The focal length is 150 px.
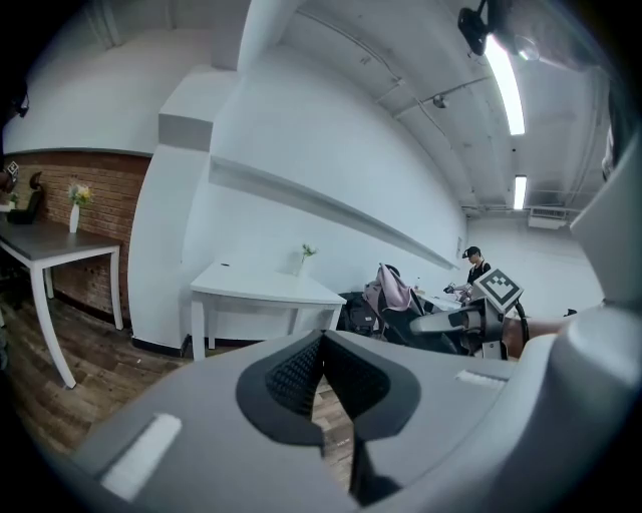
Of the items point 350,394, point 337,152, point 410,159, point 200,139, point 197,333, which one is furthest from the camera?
point 410,159

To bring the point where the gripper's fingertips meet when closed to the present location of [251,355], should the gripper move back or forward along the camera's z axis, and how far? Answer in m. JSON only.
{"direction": "back", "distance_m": 0.041}

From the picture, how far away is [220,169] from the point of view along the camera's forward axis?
0.96m

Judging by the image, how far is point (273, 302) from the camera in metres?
0.69

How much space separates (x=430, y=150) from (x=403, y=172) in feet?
3.54

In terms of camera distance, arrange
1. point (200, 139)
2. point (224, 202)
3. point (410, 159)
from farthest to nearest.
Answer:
point (410, 159)
point (224, 202)
point (200, 139)

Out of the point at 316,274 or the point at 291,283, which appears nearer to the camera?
the point at 291,283

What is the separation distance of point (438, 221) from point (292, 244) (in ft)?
8.37

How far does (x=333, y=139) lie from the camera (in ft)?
3.93

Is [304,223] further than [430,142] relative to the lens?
No

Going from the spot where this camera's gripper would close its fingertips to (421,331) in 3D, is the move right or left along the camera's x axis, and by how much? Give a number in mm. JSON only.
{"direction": "right", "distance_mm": 128}

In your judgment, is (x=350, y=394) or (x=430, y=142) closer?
(x=350, y=394)

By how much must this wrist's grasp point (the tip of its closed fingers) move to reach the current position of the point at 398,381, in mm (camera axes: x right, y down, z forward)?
(24, -1, -63)

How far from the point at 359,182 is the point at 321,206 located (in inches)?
17.62

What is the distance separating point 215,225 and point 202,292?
27.28 inches

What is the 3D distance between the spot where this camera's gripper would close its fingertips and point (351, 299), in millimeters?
1291

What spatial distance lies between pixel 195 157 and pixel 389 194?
5.981 feet

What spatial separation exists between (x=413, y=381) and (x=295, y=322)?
4.630ft

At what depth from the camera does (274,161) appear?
1.00 metres

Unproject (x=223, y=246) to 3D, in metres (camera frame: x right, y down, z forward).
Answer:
(-0.747, -0.063, 1.045)

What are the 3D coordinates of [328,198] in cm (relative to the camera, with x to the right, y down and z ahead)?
(7.0, -50.2, 129.7)

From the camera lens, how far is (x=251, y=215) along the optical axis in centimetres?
111.5

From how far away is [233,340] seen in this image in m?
1.10

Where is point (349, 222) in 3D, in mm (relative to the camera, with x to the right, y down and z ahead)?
(299, -334, 1527)

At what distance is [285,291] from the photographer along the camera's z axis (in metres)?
0.80

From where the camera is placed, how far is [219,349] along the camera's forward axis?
3.322 feet

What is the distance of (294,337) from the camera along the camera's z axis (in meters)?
0.09
